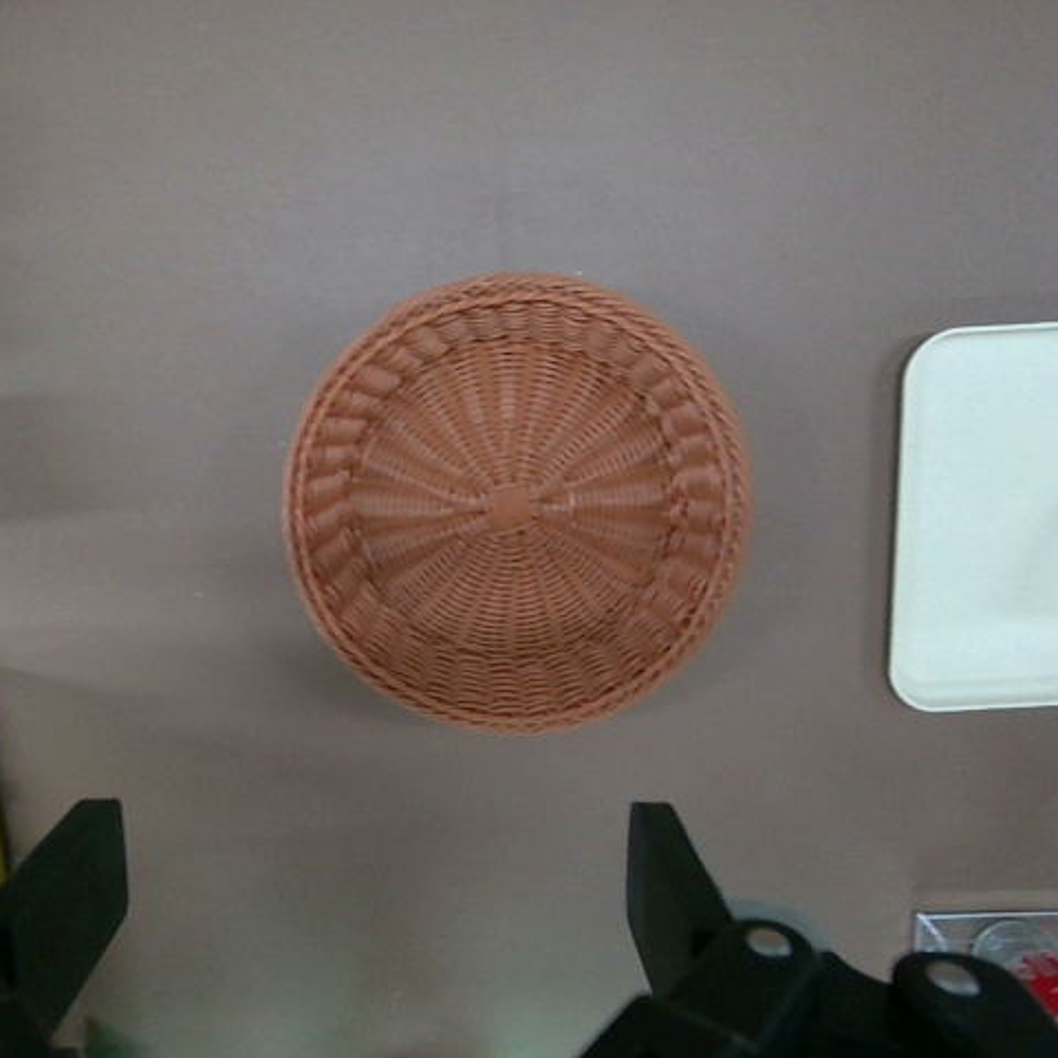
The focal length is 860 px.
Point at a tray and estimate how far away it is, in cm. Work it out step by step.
Location: (1003, 530)
Edge pixels: (1017, 325), (1017, 706)
Size in the image = 706 − 325 = 381 px
True size ≈ 26.6 cm
Depth = focal length × true size ÷ size in the image = 860 × 26.6 ÷ 381 = 60.0 cm
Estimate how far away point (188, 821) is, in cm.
64.9
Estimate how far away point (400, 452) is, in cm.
57.5
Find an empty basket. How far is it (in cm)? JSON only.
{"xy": [516, 497], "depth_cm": 57.7}
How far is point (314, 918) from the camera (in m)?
0.66
